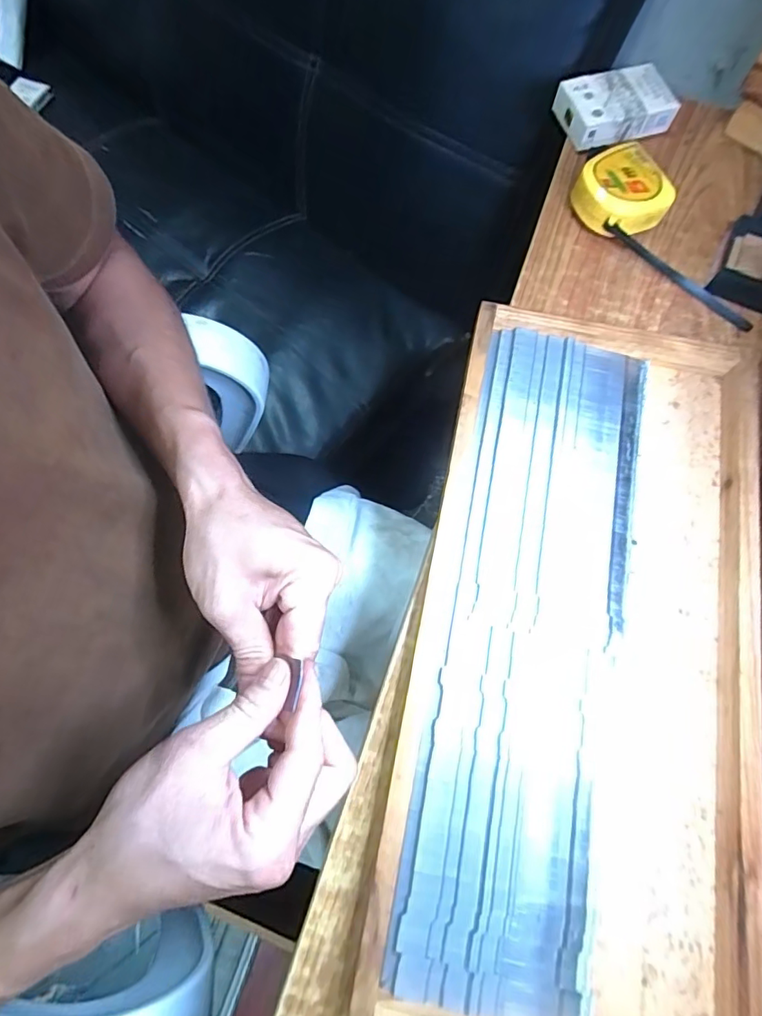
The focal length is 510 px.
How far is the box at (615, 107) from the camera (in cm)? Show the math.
Edges: (556, 120), (673, 94)
Physical span ≈ 10.6 cm
Span in the image = √((673 − 556)² + (120 − 94)²) = 120 px
Depth = focal length × physical span ÷ span in the image = 510 × 10.6 ÷ 120 = 45.0 cm
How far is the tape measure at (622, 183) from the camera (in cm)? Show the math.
Edges: (570, 192), (676, 191)
Physical span ≈ 8.6 cm
Span in the image = √((676 − 570)² + (192 − 191)²) = 106 px
Depth = focal length × physical span ÷ span in the image = 510 × 8.6 ÷ 106 = 41.4 cm
